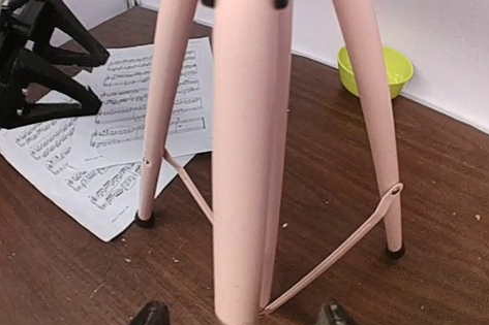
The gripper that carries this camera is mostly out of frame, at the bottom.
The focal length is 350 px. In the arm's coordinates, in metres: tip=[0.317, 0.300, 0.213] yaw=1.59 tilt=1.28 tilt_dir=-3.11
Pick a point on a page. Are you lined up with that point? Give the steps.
Page: at (108, 137)
Spot straight below the gripper: (241, 317)
Error right in the image ≈ -0.182 m
Error up in the image ≈ 0.298 m
Image right, in the arm's axes = (cos(yaw), sin(yaw)) = (cos(1.59), sin(1.59)) = (-0.019, 1.000)
Image up, in the arm's axes = (-sin(yaw), cos(yaw)) = (-1.000, -0.019)
Move = error right × image right + error up × image up = -0.182 × (-0.019, 1.000) + 0.298 × (-1.000, -0.019) = (-0.295, -0.188) m
Goal = tip + move = (0.317, 0.300) + (-0.295, -0.188) = (0.022, 0.112) m
Distance to move = √((-0.295)² + (-0.188)²) = 0.350 m
Lined up (within 0.02 m)? 0.350 ≥ 0.02, so no
